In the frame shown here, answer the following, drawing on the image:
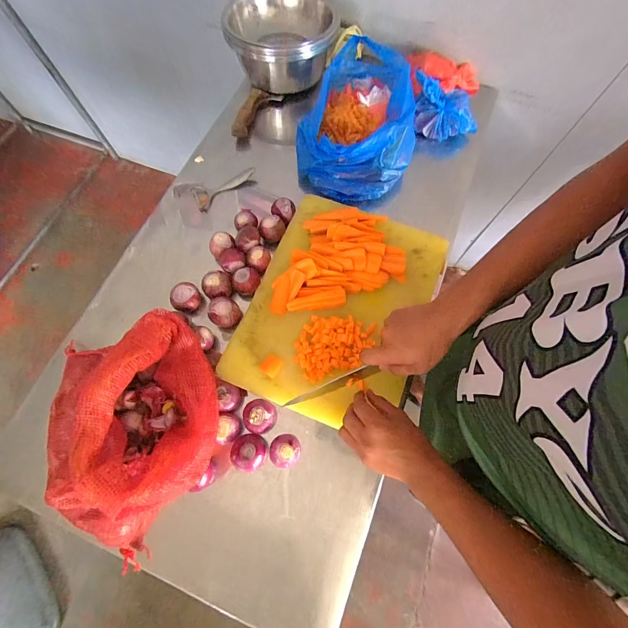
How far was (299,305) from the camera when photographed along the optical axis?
1.835ft

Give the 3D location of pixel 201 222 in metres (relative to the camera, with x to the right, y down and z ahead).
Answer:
(-0.236, -0.192, 0.670)

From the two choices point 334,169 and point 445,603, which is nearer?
point 334,169

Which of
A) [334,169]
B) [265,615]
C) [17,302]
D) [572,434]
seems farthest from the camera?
[17,302]

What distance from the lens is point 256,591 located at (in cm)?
45.7

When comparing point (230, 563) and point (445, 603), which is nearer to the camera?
point (230, 563)

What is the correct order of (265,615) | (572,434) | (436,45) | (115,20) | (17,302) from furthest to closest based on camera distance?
1. (17,302)
2. (115,20)
3. (436,45)
4. (265,615)
5. (572,434)

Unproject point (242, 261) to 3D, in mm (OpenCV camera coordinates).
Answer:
(-133, -97, 598)

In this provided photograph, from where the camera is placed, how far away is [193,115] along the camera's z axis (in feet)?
4.609

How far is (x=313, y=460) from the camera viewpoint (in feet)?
1.668

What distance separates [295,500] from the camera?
0.495 meters

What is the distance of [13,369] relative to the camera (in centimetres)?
136.3

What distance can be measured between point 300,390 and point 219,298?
213 mm

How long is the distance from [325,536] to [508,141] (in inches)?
39.77

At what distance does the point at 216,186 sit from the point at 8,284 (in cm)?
130.6

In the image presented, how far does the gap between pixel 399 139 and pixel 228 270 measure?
40.3cm

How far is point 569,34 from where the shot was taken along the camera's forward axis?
64.6 centimetres

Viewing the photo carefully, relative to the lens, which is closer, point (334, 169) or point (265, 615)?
point (265, 615)

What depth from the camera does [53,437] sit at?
0.467 metres

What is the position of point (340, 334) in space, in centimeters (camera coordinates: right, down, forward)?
(4.5, 3.5, 54.5)

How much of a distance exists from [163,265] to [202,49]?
899mm

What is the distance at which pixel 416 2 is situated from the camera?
0.684 metres

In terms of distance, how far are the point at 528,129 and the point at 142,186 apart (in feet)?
5.504
